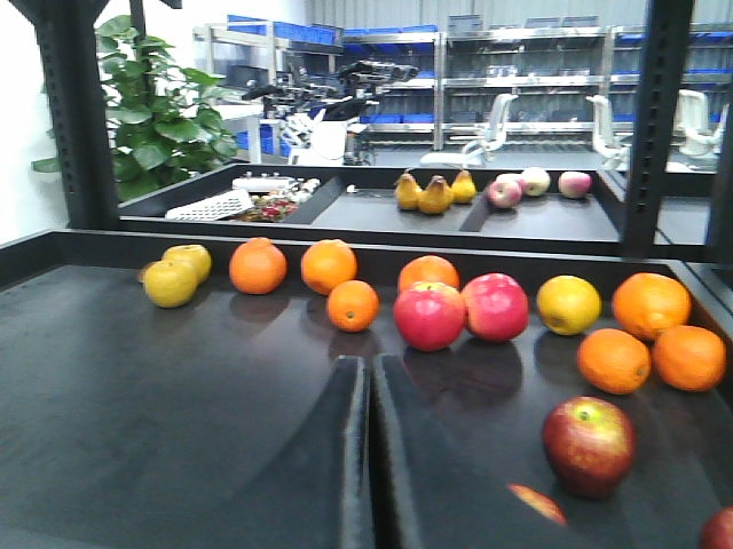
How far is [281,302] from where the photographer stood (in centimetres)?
94.8

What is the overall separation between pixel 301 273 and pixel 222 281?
0.148 metres

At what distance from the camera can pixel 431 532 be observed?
0.061 metres

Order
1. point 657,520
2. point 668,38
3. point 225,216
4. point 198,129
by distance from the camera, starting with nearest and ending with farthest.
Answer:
point 657,520 < point 668,38 < point 225,216 < point 198,129

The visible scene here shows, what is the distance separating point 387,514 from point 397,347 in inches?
27.88

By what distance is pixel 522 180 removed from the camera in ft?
5.304

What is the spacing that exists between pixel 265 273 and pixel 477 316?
0.378 meters

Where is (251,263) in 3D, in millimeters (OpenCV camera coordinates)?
(-187, 11, 951)

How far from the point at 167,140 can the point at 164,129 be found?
3.47 inches

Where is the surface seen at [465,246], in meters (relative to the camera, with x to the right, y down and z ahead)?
(0.193, -0.020, 1.065)

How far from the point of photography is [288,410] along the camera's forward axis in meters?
0.644

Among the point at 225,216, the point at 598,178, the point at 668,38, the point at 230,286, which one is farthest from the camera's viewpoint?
the point at 598,178

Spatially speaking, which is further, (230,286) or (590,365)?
(230,286)

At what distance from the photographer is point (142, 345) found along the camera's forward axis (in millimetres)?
800

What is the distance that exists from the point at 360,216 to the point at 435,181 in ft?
0.715

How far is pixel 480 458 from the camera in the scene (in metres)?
0.554

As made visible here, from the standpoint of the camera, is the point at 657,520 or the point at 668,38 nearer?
the point at 657,520

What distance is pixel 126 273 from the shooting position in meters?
1.099

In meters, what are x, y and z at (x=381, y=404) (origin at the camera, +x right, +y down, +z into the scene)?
(0.003, 0.025, 0.096)

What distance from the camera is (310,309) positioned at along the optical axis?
920mm

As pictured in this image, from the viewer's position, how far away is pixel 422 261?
87.4 centimetres

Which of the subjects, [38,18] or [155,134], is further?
[155,134]

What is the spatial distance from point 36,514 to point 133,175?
7.543 feet
